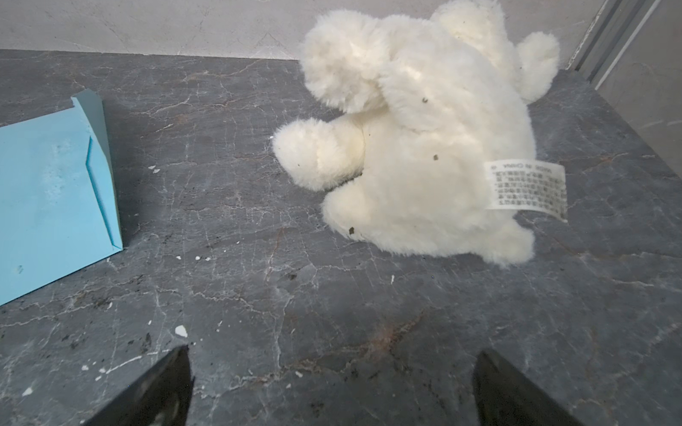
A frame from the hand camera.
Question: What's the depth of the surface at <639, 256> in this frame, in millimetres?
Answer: About 211 mm

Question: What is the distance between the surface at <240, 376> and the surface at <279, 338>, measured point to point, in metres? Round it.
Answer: About 0.03 m

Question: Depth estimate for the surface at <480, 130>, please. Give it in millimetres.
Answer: About 131 mm

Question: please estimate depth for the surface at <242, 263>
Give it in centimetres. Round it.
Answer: About 20 cm

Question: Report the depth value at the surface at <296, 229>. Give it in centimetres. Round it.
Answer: About 22 cm

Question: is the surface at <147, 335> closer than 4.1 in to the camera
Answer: No

